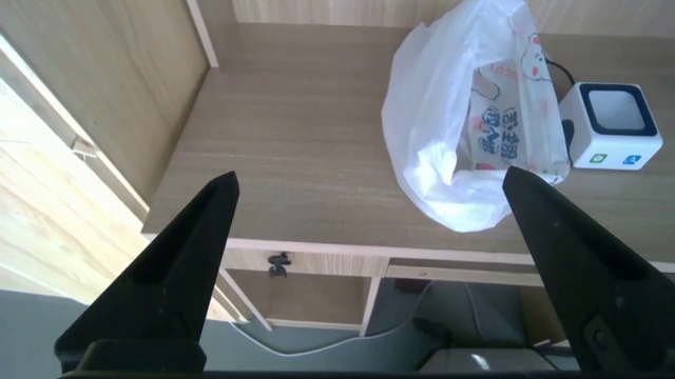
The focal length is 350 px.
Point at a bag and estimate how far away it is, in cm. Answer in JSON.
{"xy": [450, 125], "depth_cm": 35.5}
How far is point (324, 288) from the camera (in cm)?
101.3
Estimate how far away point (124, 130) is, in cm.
43.2
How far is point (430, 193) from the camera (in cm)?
37.2
